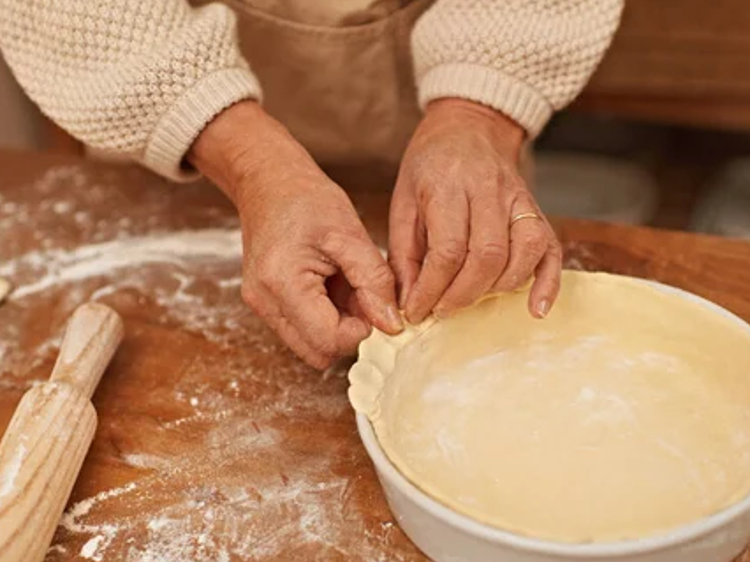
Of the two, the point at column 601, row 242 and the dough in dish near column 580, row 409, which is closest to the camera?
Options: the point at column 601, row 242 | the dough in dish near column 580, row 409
the dough in dish near column 580, row 409
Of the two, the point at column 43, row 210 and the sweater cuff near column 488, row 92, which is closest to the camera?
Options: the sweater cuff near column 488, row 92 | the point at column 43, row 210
the sweater cuff near column 488, row 92
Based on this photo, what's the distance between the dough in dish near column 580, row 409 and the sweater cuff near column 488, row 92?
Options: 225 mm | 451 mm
225 mm
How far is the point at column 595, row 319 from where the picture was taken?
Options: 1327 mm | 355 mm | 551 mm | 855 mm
855 mm
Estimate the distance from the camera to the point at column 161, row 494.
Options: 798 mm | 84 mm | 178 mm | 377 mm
798 mm
